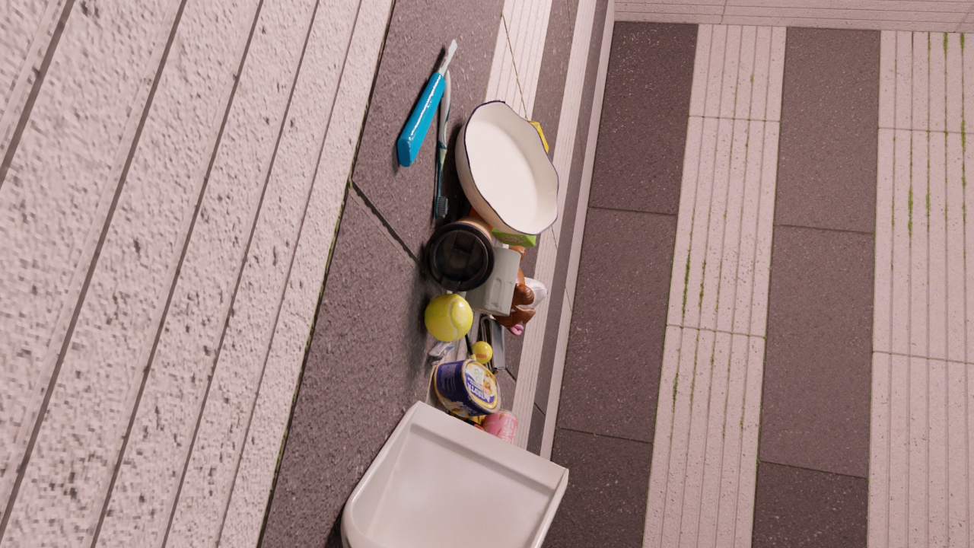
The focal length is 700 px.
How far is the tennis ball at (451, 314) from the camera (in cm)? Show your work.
Opposite edges: (423, 317), (473, 317)
Physical span across the view: about 6.7 cm
Apparent span = 473 - 423 = 50 px
Depth = focal length * physical span / apparent span = 700 * 6.7 / 50 = 93.8 cm
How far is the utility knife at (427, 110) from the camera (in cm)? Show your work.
Opposite edges: (455, 40), (399, 164)
Physical span across the view: about 16.3 cm
Apparent span = sqrt((455 - 399)^2 + (164 - 40)^2) = 136 px
Depth = focal length * physical span / apparent span = 700 * 16.3 / 136 = 83.9 cm
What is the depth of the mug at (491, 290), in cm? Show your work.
Opposite edges: (498, 247), (483, 314)
Physical span across the view: about 11.0 cm
Apparent span = sqrt((498 - 483)^2 + (314 - 247)^2) = 69 px
Depth = focal length * physical span / apparent span = 700 * 11.0 / 69 = 111.6 cm
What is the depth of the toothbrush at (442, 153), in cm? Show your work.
Opposite edges: (446, 69), (440, 219)
Physical span across the view: about 19.5 cm
Apparent span = sqrt((446 - 440)^2 + (219 - 69)^2) = 150 px
Depth = focal length * physical span / apparent span = 700 * 19.5 / 150 = 91.0 cm
